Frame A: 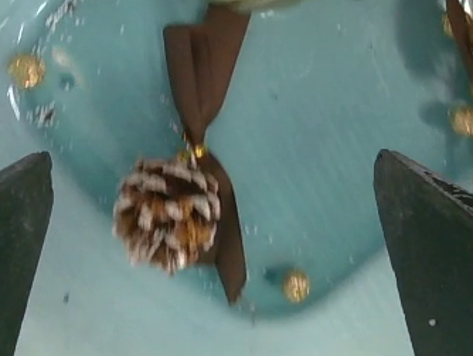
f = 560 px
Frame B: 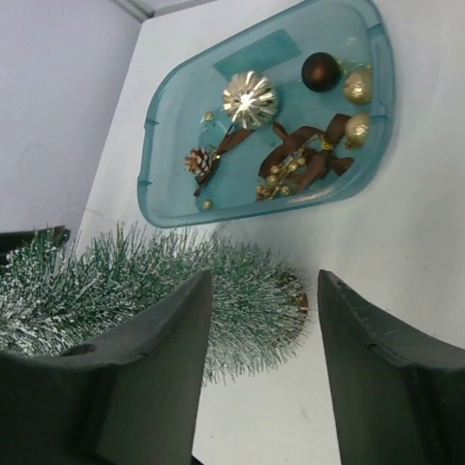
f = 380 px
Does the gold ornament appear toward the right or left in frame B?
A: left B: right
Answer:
B
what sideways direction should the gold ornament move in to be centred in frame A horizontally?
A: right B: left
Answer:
A
